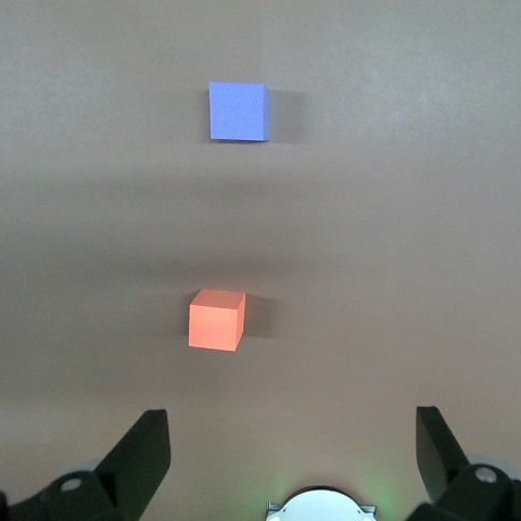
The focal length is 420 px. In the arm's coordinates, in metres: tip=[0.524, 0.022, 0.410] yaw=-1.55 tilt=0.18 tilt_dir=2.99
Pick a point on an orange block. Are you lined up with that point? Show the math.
Orange block: at (217, 312)
Spot straight below the gripper: (318, 218)
Gap right in the picture ≈ -0.127 m
Gap up in the picture ≈ -0.109 m
Picture right, in the arm's axes = (cos(yaw), sin(yaw)) = (cos(-1.55), sin(-1.55)) = (0.021, -1.000)
Picture up, in the arm's axes = (-sin(yaw), cos(yaw)) = (1.000, 0.021)
Move = gap right × picture right + gap up × picture up = -0.127 × (0.021, -1.000) + (-0.109) × (1.000, 0.021) = (-0.112, 0.125) m
Goal = tip + move = (0.524, 0.022) + (-0.112, 0.125) = (0.412, 0.147) m
Distance to move = √((-0.112)² + 0.125²) = 0.168 m
Lined up (within 0.02 m)? 0.168 ≥ 0.02, so no
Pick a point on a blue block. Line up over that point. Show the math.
Blue block: at (239, 105)
Spot straight below the gripper: (318, 218)
Gap right in the picture ≈ -0.084 m
Gap up in the picture ≈ 0.137 m
Picture right, in the arm's axes = (cos(yaw), sin(yaw)) = (cos(-1.55), sin(-1.55)) = (0.021, -1.000)
Picture up, in the arm's axes = (-sin(yaw), cos(yaw)) = (1.000, 0.021)
Move = gap right × picture right + gap up × picture up = -0.084 × (0.021, -1.000) + 0.137 × (1.000, 0.021) = (0.135, 0.087) m
Goal = tip + move = (0.524, 0.022) + (0.135, 0.087) = (0.659, 0.109) m
Distance to move = √(0.135² + 0.087²) = 0.161 m
Already lined up (within 0.02 m)? 0.161 ≥ 0.02, so no
